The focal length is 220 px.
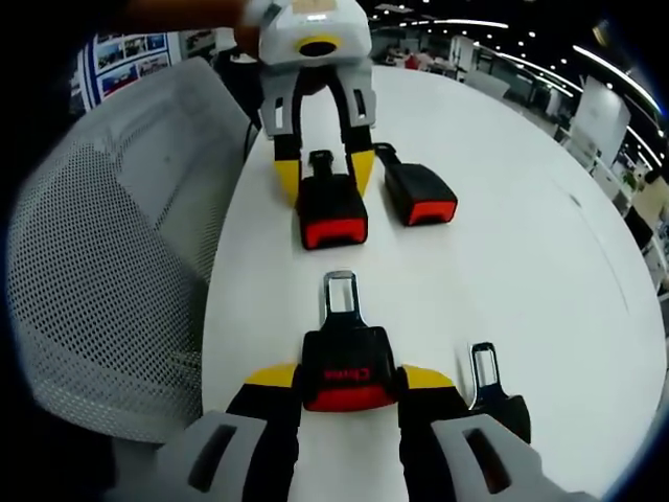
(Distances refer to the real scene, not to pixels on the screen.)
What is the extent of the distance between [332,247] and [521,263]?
7.56 inches

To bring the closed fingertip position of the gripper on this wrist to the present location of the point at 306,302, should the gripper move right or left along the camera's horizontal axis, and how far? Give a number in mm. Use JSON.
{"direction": "left", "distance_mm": 28}

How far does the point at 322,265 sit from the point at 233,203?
0.127m

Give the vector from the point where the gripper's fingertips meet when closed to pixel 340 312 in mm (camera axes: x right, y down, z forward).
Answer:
(-5, -28, 12)

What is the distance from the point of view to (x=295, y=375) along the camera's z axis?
0.090m

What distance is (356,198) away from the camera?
17.3cm

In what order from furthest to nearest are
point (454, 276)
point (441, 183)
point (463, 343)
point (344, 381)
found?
point (441, 183)
point (454, 276)
point (463, 343)
point (344, 381)

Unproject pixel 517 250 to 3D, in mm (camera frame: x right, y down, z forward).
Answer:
(189, -8, 182)

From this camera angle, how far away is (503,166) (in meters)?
0.286

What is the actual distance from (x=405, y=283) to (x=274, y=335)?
0.333 ft

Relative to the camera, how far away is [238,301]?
0.152 m

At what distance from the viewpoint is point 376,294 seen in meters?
0.157

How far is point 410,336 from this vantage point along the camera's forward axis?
0.139 m

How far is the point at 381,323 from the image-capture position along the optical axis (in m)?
0.145

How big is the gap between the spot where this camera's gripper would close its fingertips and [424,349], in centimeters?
5.3

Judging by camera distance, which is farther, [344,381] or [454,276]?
[454,276]

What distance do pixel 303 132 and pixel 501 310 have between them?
0.354m

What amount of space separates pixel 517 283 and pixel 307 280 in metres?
0.192

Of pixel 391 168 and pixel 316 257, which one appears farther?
pixel 391 168

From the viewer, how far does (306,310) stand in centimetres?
15.0

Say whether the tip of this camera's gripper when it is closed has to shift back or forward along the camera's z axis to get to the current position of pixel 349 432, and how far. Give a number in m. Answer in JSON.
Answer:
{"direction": "back", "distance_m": 0.022}

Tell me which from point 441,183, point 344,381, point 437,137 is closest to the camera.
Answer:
point 344,381

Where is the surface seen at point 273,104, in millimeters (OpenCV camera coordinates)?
(-57, -130, 148)

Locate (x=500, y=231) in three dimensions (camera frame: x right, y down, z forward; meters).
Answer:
(0.174, -0.029, 0.196)

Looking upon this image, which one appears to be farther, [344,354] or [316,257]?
[316,257]

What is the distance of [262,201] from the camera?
214 millimetres

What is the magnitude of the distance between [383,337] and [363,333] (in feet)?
0.038
